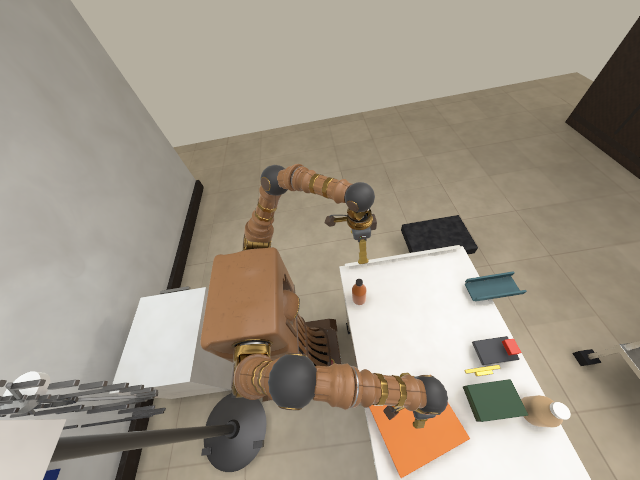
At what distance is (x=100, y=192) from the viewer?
5.528 feet

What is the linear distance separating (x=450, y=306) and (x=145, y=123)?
2.828 meters

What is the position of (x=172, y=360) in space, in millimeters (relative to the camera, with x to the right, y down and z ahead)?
(-828, 676, 1391)

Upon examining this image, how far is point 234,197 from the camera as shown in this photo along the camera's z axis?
115.22 inches

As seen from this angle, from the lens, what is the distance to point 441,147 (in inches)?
116.87

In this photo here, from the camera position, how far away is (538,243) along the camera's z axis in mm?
2105

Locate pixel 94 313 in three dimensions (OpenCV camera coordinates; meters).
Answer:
(-1.370, 0.446, 1.505)

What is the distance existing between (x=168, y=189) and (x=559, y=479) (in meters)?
3.082

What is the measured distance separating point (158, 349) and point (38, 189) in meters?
1.070

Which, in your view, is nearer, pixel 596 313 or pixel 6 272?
pixel 6 272

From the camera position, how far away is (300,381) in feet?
1.408

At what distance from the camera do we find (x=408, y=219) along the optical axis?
2422mm

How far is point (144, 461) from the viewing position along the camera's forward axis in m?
1.590

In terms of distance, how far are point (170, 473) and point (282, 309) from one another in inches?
64.21

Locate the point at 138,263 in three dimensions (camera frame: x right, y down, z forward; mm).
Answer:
(-1399, 181, 1910)

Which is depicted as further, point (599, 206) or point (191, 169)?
point (191, 169)

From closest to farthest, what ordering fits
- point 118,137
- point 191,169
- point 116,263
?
1. point 116,263
2. point 118,137
3. point 191,169

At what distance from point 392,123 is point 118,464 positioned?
4.134 meters

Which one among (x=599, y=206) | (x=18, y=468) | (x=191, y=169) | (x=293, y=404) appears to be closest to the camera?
(x=293, y=404)

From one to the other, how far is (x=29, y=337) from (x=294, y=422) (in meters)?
1.476

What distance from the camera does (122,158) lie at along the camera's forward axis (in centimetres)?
192.7

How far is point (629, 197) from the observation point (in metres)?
2.249

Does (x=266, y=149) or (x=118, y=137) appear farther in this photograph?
(x=266, y=149)
